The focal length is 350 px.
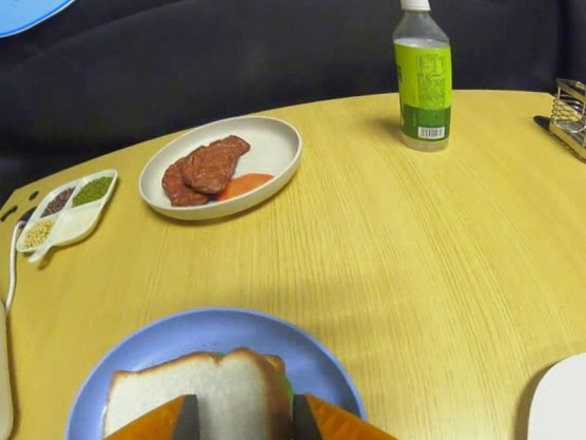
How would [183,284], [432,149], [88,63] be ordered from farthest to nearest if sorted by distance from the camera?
[88,63] > [432,149] > [183,284]

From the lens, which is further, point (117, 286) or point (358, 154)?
point (358, 154)

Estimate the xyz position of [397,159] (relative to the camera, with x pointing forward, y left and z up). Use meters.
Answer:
(0.379, -0.120, 0.081)

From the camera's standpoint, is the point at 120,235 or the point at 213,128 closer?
the point at 120,235

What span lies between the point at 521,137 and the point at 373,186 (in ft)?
0.861

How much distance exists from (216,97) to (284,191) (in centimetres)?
30.2

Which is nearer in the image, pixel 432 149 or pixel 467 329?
pixel 467 329

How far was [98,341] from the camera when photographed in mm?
248

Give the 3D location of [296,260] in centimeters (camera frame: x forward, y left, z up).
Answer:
(29.0, -0.3, -3.8)

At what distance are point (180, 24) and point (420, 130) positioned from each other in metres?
0.393

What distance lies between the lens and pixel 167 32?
446mm

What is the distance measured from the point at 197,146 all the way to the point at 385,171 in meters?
0.252

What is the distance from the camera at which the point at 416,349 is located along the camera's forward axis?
0.210 metres

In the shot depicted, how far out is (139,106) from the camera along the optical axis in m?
0.540

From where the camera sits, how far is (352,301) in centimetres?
25.0

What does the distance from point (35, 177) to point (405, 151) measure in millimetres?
726

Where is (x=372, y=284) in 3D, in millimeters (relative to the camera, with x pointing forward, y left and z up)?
(258, -62, -55)

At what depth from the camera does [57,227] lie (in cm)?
38.0

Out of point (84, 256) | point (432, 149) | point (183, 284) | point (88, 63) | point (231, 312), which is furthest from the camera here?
point (88, 63)

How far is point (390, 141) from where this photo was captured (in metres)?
0.411

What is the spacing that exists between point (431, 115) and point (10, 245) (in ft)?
2.024

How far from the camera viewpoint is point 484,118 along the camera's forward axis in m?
0.441

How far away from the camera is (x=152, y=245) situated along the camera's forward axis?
336mm
